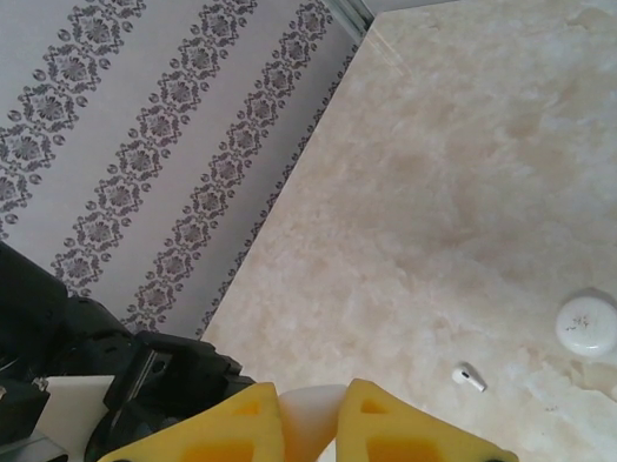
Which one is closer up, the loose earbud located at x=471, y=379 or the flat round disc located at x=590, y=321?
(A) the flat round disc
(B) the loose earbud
A

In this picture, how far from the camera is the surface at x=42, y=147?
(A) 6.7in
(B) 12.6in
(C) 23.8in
C

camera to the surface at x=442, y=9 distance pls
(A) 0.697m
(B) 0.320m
A

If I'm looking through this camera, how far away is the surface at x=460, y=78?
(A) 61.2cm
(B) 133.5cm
A

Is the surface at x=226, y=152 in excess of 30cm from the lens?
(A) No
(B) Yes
B

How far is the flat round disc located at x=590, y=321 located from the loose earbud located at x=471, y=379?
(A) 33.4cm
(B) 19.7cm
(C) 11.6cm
C

